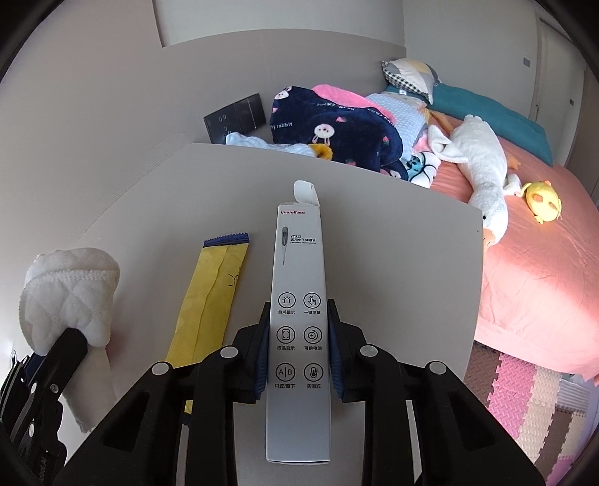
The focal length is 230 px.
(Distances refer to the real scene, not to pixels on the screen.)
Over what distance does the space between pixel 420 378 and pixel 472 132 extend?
3.306 ft

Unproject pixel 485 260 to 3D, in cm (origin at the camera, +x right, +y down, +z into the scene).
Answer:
(52.2, 2.4, 49.3)

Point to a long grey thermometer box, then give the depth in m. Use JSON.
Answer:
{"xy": [298, 299], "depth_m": 0.106}

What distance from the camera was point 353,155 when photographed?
0.391 m

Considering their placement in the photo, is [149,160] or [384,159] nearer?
[149,160]

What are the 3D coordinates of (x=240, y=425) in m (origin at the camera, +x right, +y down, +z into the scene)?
(-0.036, 0.105, 0.105)

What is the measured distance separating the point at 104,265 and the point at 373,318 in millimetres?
168

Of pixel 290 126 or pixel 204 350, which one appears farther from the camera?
pixel 290 126

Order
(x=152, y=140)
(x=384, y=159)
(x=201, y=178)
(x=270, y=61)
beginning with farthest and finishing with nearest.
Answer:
(x=270, y=61)
(x=384, y=159)
(x=152, y=140)
(x=201, y=178)

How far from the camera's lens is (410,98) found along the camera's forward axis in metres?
1.075

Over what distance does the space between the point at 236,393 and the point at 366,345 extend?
5.1 centimetres

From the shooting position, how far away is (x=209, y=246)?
7.48 inches

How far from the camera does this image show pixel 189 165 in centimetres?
31.8

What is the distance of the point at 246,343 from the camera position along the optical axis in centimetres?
8.5

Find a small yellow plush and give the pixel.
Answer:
(543, 202)

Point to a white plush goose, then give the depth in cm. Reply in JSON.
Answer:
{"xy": [483, 168], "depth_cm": 55.3}

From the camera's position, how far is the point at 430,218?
0.191 m

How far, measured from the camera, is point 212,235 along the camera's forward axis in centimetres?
20.8

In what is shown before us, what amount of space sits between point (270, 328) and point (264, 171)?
0.216 m

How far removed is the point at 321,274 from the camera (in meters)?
0.114

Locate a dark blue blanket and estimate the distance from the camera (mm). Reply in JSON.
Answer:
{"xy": [337, 127], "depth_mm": 398}
